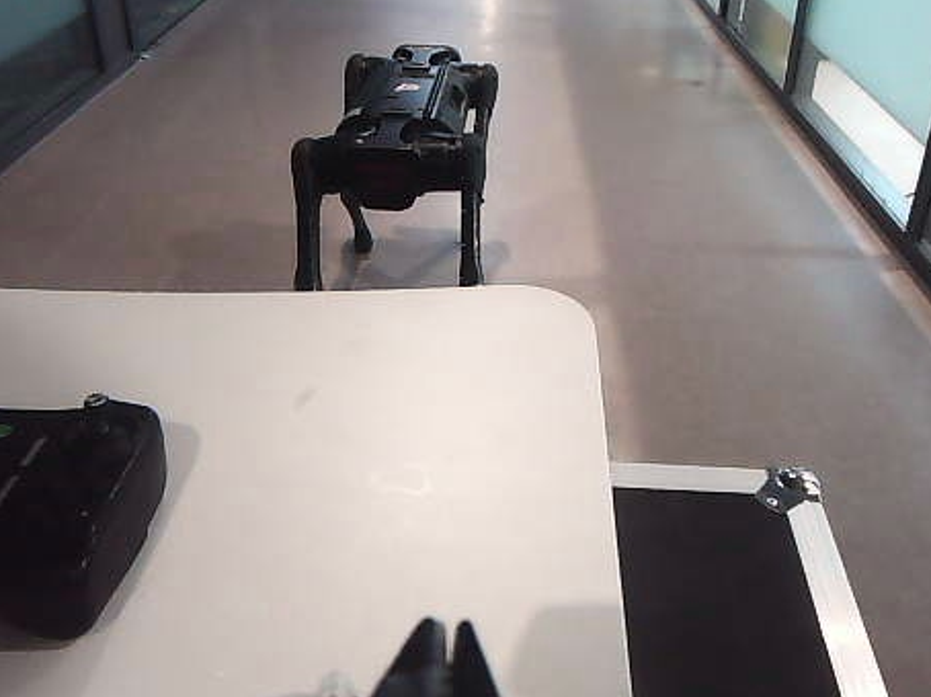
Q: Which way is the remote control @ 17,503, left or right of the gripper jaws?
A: Left
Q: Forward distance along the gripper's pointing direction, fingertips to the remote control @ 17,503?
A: 213 millimeters
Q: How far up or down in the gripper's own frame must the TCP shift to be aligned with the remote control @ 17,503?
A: Down: 202 millimeters
